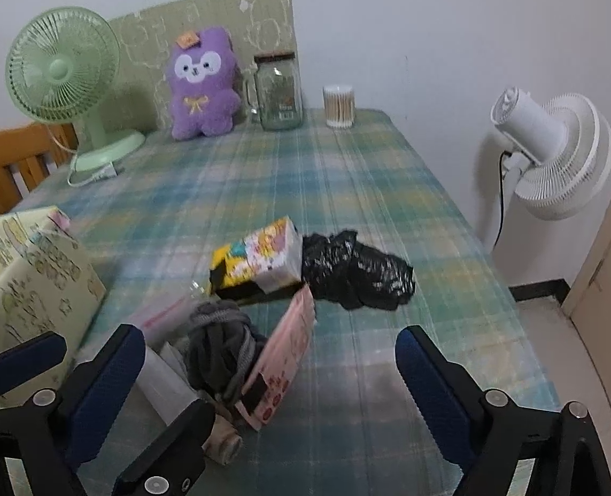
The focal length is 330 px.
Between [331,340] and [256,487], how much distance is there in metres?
0.113

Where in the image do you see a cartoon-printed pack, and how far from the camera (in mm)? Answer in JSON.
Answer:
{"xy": [262, 260], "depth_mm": 232}

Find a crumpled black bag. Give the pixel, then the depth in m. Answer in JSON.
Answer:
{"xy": [358, 276], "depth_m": 0.233}

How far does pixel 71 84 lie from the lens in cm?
39.5

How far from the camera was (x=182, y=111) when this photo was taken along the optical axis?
0.537 m

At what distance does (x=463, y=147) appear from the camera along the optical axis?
709 mm

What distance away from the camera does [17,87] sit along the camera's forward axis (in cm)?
34.7

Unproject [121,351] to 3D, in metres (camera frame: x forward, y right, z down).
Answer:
(0.090, -0.058, 0.034)

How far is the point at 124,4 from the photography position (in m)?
0.465

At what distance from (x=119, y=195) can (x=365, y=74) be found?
0.523 metres

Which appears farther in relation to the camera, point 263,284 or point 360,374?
point 263,284

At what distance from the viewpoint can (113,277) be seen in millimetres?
283

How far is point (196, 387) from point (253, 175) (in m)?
0.312

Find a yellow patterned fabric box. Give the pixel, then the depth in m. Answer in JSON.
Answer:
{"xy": [5, 287], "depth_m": 0.140}

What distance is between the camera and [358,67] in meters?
0.597

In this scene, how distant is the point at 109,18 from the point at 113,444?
75.2 centimetres

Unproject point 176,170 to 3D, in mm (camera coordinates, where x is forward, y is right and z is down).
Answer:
(467, -196, -119)

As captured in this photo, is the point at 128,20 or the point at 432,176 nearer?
the point at 432,176

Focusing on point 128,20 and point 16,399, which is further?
point 128,20

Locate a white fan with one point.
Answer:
(550, 153)

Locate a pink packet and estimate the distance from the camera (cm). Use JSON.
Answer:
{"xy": [283, 356], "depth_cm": 18.5}

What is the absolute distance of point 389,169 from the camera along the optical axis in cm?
42.3
